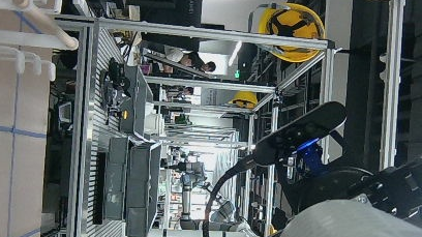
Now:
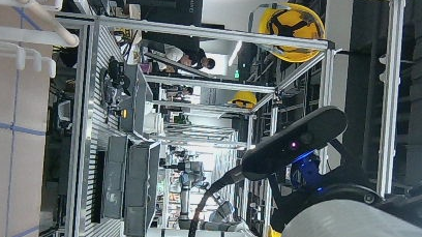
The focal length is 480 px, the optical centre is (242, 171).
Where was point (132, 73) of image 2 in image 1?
[133, 75]
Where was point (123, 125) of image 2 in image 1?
[124, 126]
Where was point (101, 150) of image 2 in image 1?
[102, 151]
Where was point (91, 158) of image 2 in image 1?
[92, 160]
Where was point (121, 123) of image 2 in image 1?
[122, 124]
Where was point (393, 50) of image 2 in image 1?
[393, 48]
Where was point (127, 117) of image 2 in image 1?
[128, 118]
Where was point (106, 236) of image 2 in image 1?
out of view
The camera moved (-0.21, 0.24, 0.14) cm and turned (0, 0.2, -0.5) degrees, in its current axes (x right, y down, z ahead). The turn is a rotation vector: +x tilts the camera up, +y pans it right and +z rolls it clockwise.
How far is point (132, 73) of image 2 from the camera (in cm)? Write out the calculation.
Match in image 1: (133, 75)
Lens distortion: small
With the camera's turn undone = (133, 75) rotated by (0, -0.2, 0.5) degrees = (132, 74)
Shift in y = 74 − 73 = 1 px, too small to triangulate
Depth ≈ 236.4 cm
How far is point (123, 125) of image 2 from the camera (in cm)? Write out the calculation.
Match in image 1: (124, 126)
Lens distortion: small
With the camera's turn undone = (124, 126) rotated by (0, -0.2, 0.5) degrees = (123, 125)
Shift in x = 123 − 123 = 0 px, too small to triangulate
Depth ≈ 232.8 cm
